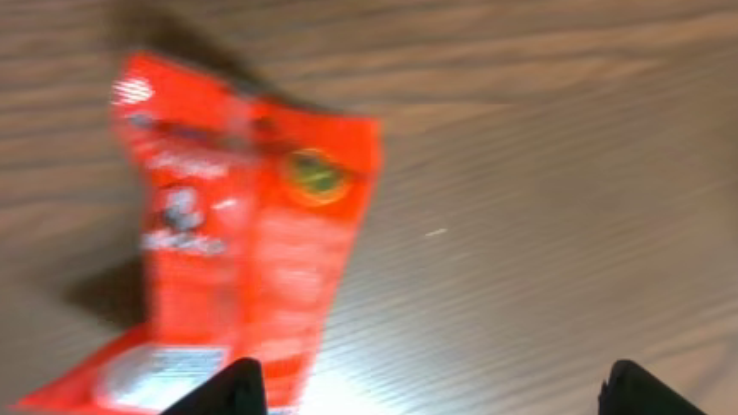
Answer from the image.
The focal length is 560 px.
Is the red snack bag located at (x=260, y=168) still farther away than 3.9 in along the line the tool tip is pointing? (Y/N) Y
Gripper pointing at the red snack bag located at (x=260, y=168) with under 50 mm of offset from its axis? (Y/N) N
